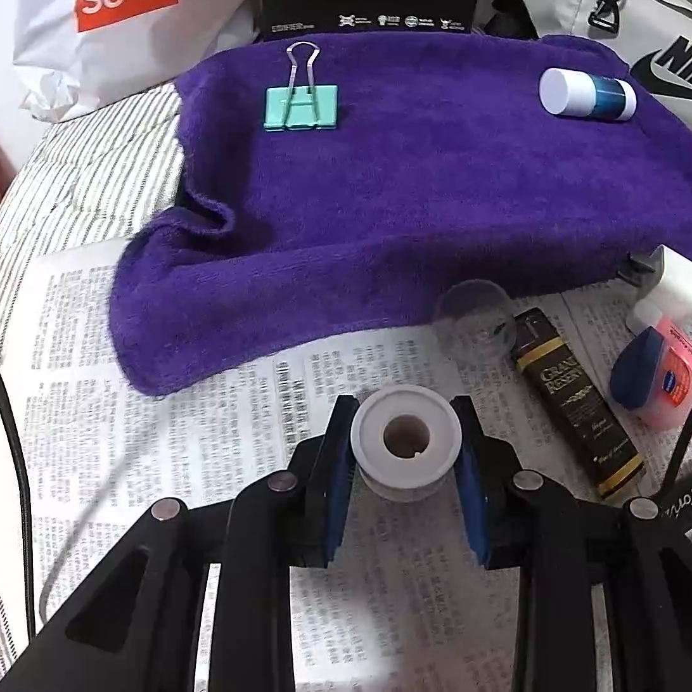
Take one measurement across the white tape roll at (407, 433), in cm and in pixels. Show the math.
Real size ≈ 2.8 cm
Opposite edges: (356, 412), (449, 470)
Size in the image = √((449 - 356)² + (470 - 412)²) = 110 px
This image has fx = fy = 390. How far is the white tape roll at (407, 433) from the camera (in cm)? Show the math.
Depth = focal length · real size / size in the image = 390 · 2.8 / 110 = 9.9 cm
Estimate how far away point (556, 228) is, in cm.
13.1
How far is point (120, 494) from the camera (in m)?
0.10
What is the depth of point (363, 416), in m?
0.10
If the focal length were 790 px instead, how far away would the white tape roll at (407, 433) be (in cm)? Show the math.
Depth = focal length · real size / size in the image = 790 · 2.8 / 110 = 20.1 cm
